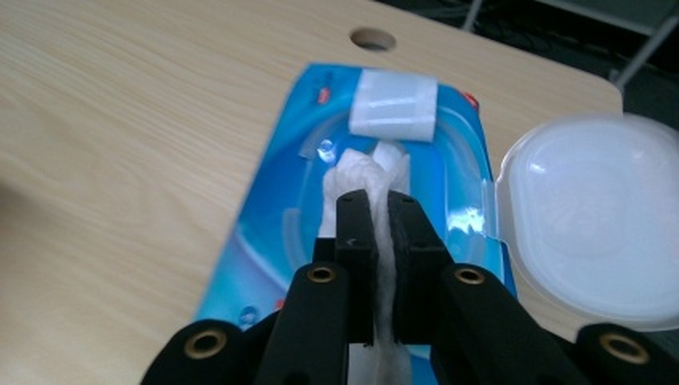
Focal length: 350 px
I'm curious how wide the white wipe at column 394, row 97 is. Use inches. 1.5 inches
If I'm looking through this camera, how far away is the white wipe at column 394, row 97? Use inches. 6.6 inches
